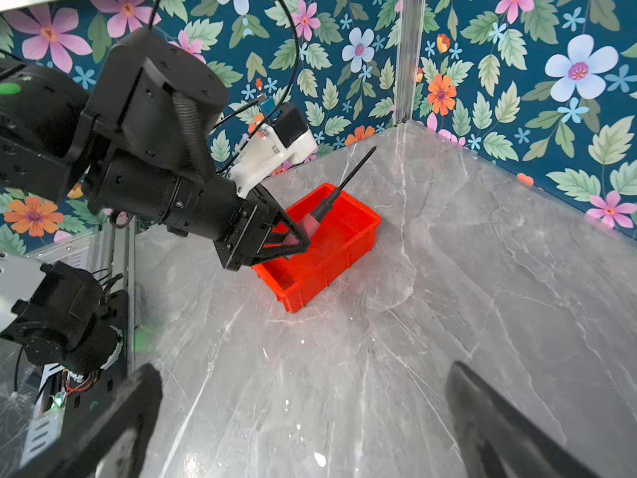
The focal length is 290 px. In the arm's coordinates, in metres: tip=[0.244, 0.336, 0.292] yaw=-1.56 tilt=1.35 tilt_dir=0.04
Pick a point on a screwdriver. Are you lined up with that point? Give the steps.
Screwdriver: at (311, 222)
Where the gripper would land if lowered vertically: below the picture
Offset right in the picture ≈ 0.006 m
Offset up in the picture ≈ 0.218 m
Picture right, in the arm's axes = (cos(yaw), sin(yaw)) = (cos(-1.56), sin(-1.56)) = (0.011, -1.000)
Picture up, in the arm's axes = (-sin(yaw), cos(yaw)) = (1.000, 0.011)
Move = offset right × picture right + offset up × picture up = 0.006 × (0.011, -1.000) + 0.218 × (1.000, 0.011) = (0.218, -0.004) m
New position = tip + move = (0.244, 0.336) + (0.218, -0.004) = (0.462, 0.332) m
Distance to move = √(0.218² + (-0.004)²) = 0.218 m
Lined up (within 0.02 m)? 0.218 ≥ 0.02, so no
